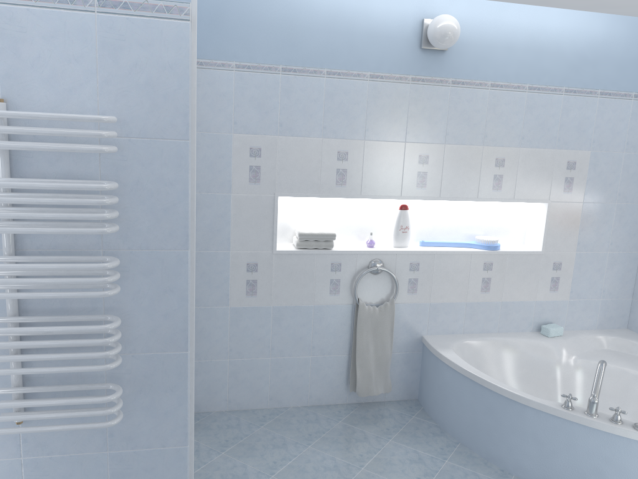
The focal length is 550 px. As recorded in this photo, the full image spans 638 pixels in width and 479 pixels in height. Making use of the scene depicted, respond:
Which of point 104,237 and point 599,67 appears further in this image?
point 599,67

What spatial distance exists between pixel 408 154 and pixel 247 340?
4.83 feet

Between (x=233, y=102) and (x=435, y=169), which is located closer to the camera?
(x=233, y=102)

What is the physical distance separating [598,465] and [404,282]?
140cm

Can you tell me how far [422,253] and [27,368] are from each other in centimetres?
241

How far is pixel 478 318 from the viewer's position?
3626mm

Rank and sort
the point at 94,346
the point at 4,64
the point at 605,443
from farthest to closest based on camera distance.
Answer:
the point at 605,443
the point at 94,346
the point at 4,64

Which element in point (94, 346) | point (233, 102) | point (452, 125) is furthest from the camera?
point (452, 125)

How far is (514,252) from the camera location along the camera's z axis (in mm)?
3577

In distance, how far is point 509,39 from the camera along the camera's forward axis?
3283 mm

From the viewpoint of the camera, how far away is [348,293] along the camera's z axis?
3.40m

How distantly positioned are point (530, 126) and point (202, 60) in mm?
2006

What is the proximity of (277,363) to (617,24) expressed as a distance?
2957 millimetres

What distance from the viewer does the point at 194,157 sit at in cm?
185

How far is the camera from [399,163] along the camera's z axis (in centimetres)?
329

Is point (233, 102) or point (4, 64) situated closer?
point (4, 64)

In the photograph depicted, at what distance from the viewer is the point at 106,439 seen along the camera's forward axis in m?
1.77

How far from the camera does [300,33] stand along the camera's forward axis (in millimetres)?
3023

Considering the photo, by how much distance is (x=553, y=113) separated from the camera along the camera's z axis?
3.44 m

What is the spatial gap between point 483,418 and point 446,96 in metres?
1.84

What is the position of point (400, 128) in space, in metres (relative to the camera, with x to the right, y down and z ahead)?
(0.48, -0.65, 3.25)

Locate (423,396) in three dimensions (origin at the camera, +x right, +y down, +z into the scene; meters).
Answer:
(0.67, 1.01, 3.54)

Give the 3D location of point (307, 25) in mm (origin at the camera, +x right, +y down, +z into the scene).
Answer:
(-63, -1167, 3022)
